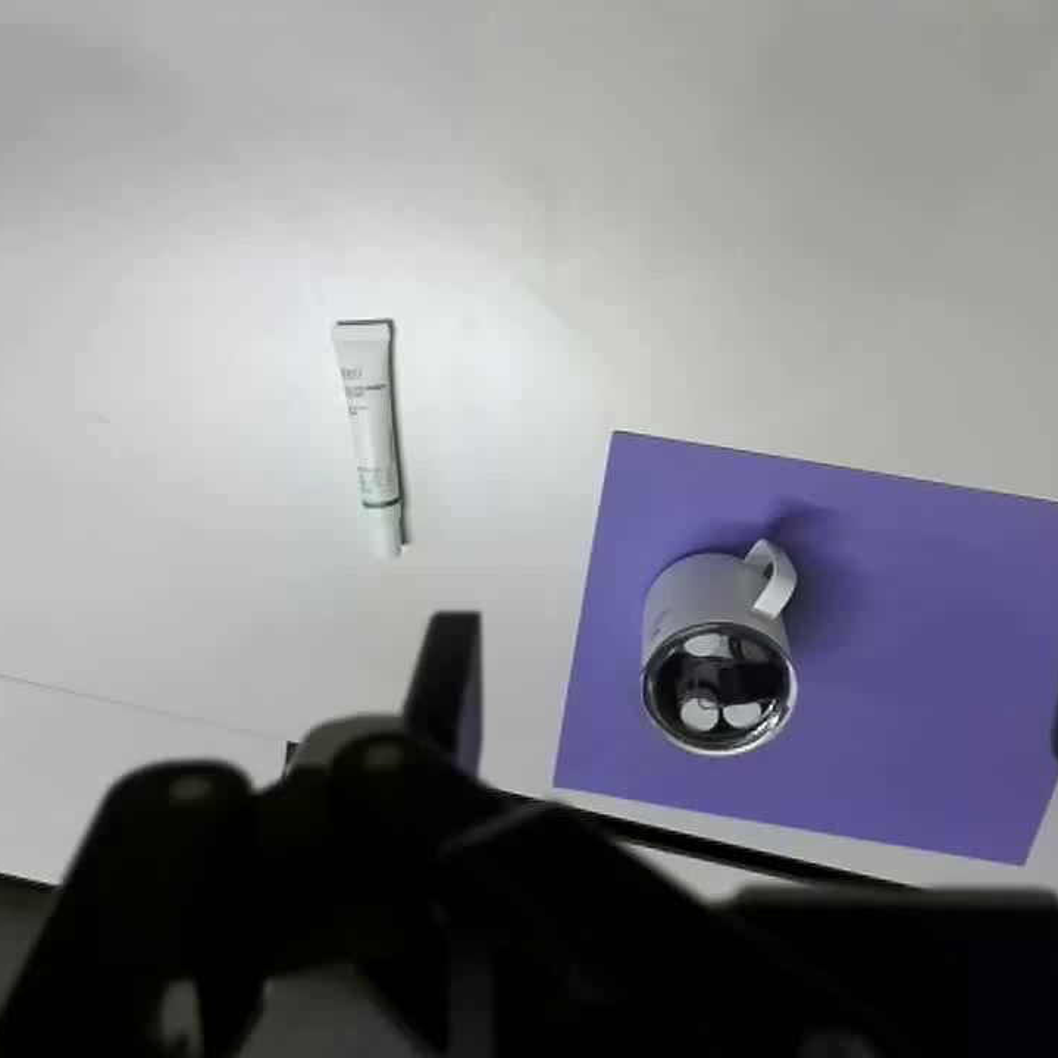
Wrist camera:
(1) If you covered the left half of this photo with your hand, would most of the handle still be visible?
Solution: yes
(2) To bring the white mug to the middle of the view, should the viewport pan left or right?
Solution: right
